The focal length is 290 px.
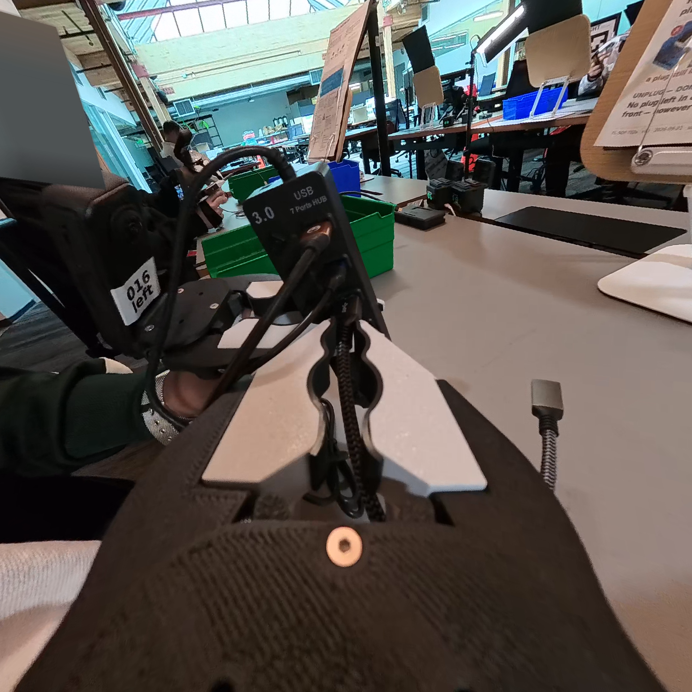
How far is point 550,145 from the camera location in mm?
1594

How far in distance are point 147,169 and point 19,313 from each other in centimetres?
211.9

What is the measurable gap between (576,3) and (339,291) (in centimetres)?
205.0

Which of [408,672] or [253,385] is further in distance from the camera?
[253,385]

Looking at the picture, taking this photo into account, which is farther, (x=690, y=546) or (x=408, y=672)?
(x=690, y=546)

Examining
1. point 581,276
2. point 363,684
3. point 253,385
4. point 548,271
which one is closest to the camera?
point 363,684

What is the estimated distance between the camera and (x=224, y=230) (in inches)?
40.51

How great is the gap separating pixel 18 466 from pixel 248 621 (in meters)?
0.344

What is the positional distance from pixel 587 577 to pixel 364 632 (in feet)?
0.131

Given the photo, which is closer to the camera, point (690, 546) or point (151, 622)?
point (151, 622)

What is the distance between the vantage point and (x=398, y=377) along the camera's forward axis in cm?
9.4

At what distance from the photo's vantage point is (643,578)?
0.503 ft

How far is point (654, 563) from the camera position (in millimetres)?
157

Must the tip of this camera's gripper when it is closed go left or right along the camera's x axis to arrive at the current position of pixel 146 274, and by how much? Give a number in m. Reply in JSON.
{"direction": "left", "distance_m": 0.130}

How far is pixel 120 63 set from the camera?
4.069 metres

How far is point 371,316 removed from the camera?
17.3 centimetres

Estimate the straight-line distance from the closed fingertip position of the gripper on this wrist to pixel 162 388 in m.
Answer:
0.166

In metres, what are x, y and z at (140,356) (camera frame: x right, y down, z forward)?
(-0.142, 0.008, 0.200)

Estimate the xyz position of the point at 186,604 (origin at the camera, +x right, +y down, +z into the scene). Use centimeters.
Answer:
(-2.4, 3.9, 4.3)

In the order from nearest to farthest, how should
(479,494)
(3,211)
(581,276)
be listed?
(479,494), (581,276), (3,211)

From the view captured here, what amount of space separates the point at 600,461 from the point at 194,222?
46.87 inches

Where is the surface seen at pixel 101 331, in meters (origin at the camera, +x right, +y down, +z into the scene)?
(-0.159, -0.010, 0.189)

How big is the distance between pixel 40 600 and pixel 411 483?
293 mm

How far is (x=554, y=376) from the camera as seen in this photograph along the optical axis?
0.264 meters

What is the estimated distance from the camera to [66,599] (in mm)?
207

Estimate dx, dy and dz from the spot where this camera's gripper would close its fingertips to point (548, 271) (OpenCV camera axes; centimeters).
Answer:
(27.8, -8.8, 24.7)

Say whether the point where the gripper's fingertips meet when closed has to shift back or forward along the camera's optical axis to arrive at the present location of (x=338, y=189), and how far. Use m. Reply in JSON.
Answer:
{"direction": "forward", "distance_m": 0.715}
